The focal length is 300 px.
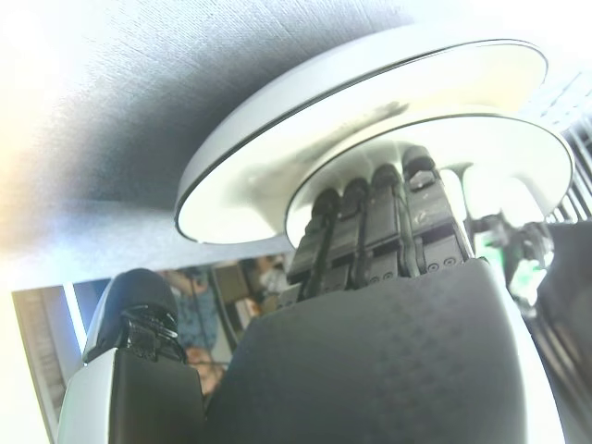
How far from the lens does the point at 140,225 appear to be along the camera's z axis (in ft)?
0.617

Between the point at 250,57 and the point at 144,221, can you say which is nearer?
the point at 250,57

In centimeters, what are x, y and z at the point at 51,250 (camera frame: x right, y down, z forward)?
(-15.5, 0.8, 17.5)

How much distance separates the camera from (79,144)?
10.8cm

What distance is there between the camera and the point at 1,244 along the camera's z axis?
0.487 ft

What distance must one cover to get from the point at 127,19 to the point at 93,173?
0.073 metres

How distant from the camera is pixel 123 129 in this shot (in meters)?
0.110

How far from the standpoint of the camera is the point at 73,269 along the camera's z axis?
21.5 centimetres

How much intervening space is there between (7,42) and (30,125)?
31mm

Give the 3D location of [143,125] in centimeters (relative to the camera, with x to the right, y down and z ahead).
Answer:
(-6.4, -4.1, 11.2)

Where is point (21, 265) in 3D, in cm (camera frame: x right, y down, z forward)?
(-17.7, 1.8, 17.9)

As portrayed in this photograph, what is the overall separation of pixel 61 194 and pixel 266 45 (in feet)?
0.357

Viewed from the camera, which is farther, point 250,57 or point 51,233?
point 51,233

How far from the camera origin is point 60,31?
72 mm

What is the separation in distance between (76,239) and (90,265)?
5.3 cm

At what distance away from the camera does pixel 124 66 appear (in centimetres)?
8.7

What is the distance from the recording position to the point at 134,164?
13.1cm

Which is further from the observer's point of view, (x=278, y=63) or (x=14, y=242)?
(x=14, y=242)

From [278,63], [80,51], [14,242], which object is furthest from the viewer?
[14,242]

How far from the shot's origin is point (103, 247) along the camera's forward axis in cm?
19.8

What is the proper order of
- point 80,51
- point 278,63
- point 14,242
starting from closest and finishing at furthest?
point 80,51 → point 278,63 → point 14,242

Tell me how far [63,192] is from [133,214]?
4.2 cm

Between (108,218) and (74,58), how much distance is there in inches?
4.18
